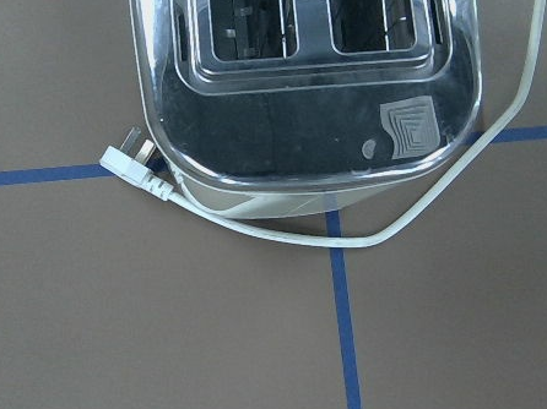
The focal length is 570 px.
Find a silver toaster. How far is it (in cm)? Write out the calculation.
Location: (301, 44)
Opposite edges: (137, 71), (481, 71)
Size in pixels = 481 - 137 = 344 px
Real size ~ 15.3 cm
Distance from the camera = focal length * real size / size in pixels = 570 * 15.3 / 344 = 25.4 cm
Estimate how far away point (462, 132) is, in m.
0.25
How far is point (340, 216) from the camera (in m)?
0.43
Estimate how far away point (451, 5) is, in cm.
25.7
